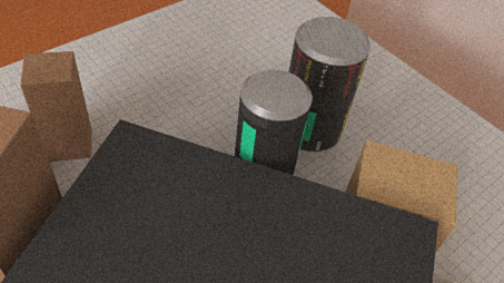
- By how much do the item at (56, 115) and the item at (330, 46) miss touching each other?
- 18.8cm
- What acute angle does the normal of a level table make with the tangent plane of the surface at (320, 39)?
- 90 degrees
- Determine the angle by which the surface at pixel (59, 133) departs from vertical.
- 0 degrees
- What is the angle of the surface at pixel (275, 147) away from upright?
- 0 degrees
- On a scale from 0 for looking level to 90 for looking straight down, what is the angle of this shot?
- 49 degrees
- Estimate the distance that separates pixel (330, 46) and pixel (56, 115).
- 24.2cm
